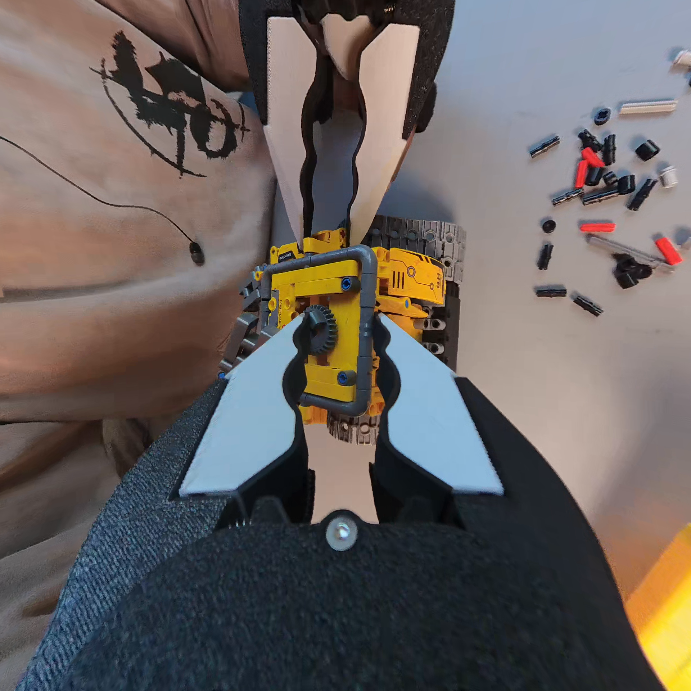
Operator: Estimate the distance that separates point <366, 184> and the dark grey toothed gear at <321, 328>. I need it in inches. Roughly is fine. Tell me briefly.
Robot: That's roughly 3 inches.
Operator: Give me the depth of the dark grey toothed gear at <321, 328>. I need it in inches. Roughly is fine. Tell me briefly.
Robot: I'd estimate 6 inches.
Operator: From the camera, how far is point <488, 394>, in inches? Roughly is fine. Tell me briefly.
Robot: Around 9 inches.
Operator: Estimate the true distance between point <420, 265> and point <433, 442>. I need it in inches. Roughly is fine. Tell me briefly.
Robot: Best guess: 4 inches.
